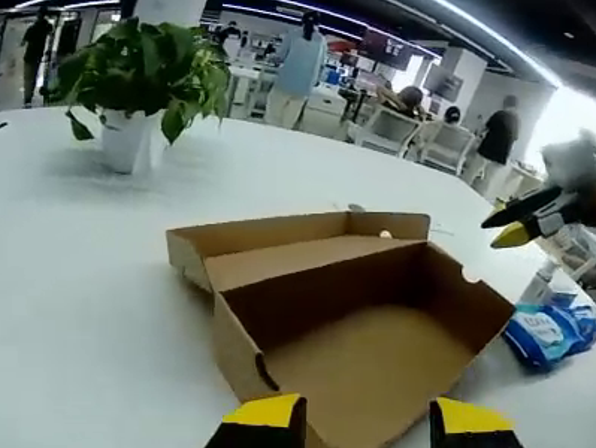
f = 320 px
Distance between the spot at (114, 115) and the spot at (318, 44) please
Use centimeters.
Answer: ~243.9 centimeters
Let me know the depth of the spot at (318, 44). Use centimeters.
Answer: Its depth is about 242.2 centimeters.
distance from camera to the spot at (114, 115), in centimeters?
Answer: 45.5 centimeters.
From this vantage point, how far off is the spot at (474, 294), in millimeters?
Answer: Depth: 335 millimeters.
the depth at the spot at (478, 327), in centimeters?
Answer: About 33.0 centimeters.
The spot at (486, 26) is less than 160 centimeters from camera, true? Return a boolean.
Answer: false
